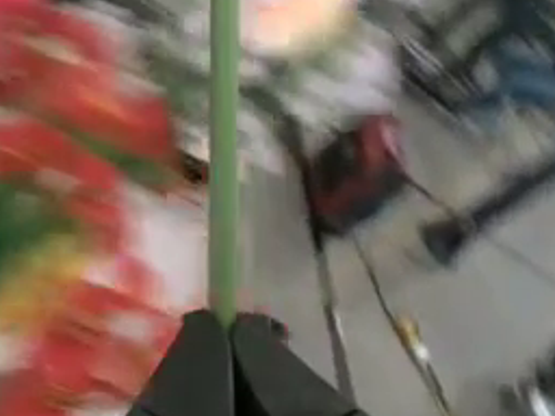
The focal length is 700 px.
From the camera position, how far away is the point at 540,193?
3.96m

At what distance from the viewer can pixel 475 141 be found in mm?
4359

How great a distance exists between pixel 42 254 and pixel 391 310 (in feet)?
9.36

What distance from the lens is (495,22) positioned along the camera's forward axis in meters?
4.25

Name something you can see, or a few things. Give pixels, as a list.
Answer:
- green flower stem [224,163]

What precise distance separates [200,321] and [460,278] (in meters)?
3.83

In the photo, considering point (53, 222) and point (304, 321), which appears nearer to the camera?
point (53, 222)

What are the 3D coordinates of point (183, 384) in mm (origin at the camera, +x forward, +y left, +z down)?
(78, 11, 20)

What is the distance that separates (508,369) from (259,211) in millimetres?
1561

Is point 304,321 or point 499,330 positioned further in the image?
point 499,330

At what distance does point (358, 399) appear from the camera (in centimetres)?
248.5

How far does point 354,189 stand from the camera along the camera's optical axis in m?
2.99

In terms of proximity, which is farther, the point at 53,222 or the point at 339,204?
the point at 339,204

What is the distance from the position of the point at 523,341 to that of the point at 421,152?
1.22m

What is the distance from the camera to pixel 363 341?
108.30 inches

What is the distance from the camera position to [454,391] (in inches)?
118.73

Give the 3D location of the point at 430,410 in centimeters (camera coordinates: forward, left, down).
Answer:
(279.9, -57.3, 78.5)

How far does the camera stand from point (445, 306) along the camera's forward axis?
3.47 meters
